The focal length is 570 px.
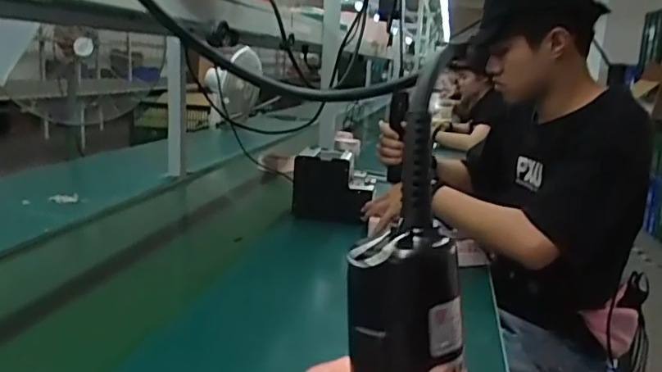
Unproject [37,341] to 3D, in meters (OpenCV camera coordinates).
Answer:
(-0.540, 0.285, 1.041)

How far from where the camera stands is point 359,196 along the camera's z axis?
49.68 inches

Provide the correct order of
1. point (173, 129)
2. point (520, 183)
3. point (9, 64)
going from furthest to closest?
point (173, 129) > point (520, 183) > point (9, 64)

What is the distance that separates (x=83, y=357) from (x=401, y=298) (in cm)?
106.1

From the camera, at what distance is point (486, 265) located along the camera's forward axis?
3.450 feet

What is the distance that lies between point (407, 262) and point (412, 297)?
0.013 m

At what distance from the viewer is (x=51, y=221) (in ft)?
3.979

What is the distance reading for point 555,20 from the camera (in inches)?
37.23

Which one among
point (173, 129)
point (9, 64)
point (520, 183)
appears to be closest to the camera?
point (9, 64)

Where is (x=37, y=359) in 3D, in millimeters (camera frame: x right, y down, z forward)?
(-543, 320, 1048)

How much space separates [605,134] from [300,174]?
61.2cm

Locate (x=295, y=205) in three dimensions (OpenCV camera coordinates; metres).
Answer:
(-0.080, 0.043, 1.267)

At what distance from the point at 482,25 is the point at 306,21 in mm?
422

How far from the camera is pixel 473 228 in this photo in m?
1.004

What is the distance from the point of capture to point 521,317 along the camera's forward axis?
1152 millimetres

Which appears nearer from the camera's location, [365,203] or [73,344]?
[73,344]

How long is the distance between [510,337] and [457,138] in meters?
1.391

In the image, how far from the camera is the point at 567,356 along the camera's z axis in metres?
1.088

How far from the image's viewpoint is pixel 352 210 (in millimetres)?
1263

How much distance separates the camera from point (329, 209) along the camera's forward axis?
1261 millimetres

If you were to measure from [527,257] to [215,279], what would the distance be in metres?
0.585
